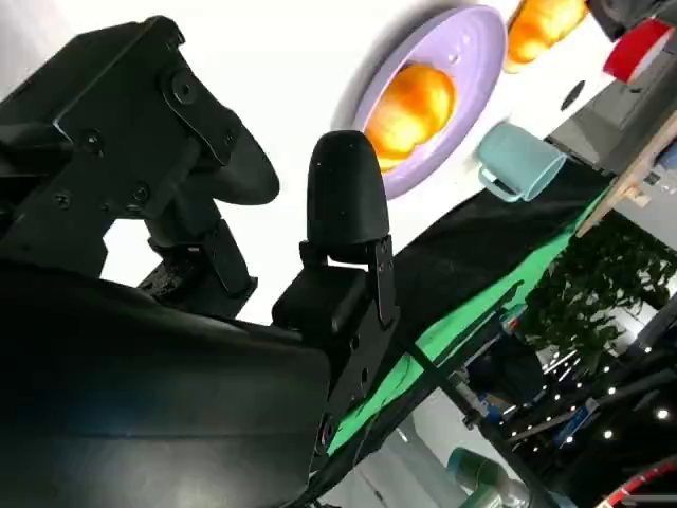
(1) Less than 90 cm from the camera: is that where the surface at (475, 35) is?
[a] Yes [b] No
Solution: [a] Yes
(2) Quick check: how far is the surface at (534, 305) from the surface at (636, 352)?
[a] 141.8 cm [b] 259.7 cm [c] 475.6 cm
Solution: [a] 141.8 cm
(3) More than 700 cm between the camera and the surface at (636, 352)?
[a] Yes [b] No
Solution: [b] No
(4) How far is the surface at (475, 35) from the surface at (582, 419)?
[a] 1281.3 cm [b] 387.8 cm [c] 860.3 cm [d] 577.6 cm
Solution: [d] 577.6 cm
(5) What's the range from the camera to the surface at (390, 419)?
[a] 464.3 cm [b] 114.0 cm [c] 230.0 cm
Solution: [b] 114.0 cm
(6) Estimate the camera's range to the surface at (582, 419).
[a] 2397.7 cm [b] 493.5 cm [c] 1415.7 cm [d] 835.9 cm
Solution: [b] 493.5 cm
